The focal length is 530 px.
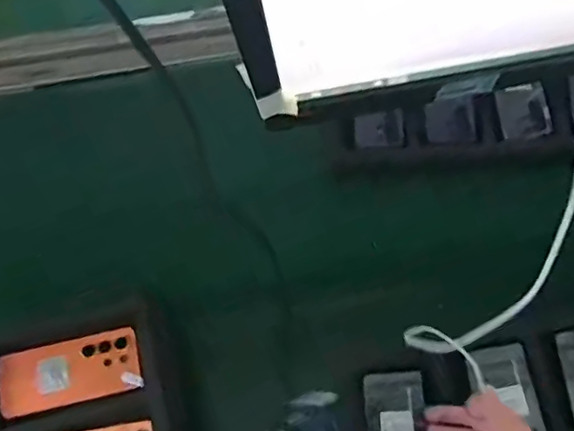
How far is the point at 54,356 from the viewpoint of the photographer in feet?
2.245

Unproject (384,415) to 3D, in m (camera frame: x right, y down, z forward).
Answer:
(0.122, 0.249, 0.626)

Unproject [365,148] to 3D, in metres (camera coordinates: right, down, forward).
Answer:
(0.128, -0.104, 0.849)

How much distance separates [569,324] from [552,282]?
5.6 cm

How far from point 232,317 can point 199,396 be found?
0.381ft

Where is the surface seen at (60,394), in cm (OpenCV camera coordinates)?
(-27.7, 22.5, 67.7)

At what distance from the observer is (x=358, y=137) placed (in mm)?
844

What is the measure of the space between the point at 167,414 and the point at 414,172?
0.518 m

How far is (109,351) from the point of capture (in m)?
0.680

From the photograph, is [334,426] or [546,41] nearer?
[546,41]

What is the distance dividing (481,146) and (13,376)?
0.725 m

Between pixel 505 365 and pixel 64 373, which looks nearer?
pixel 505 365

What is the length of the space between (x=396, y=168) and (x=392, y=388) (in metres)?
0.369

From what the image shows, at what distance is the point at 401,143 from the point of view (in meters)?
0.842

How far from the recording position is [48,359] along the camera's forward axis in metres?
0.684

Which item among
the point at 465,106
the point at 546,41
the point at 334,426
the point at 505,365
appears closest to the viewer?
the point at 546,41

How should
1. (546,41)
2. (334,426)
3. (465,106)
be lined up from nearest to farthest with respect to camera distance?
(546,41) → (334,426) → (465,106)

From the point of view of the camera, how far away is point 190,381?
2.222 ft

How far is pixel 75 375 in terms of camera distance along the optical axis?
67.8cm

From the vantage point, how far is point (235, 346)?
2.359ft

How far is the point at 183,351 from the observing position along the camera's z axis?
2.271 ft
